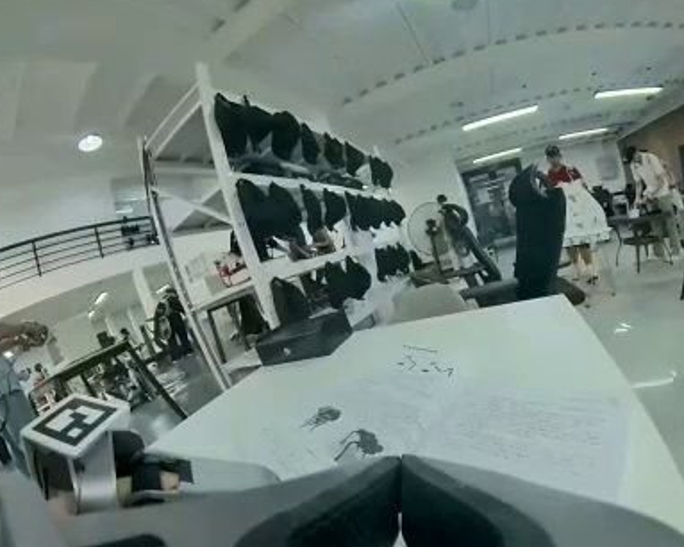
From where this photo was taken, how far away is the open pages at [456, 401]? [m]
0.26
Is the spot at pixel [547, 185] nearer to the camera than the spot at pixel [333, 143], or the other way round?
spot at pixel [547, 185]
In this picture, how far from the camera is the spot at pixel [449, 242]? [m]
4.53
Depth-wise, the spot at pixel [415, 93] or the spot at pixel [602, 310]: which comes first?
spot at pixel [602, 310]
